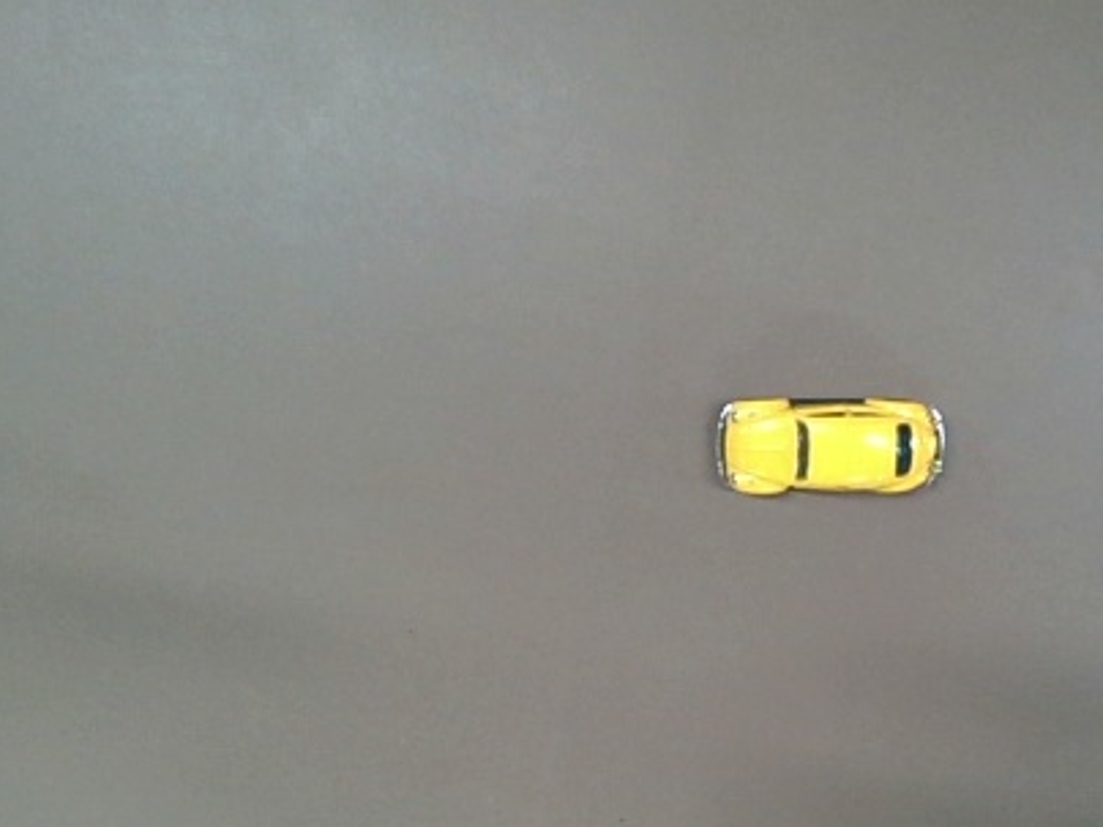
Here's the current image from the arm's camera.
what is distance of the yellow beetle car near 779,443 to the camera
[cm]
51.9

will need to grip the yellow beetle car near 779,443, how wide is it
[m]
0.045

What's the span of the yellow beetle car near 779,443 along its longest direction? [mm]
113

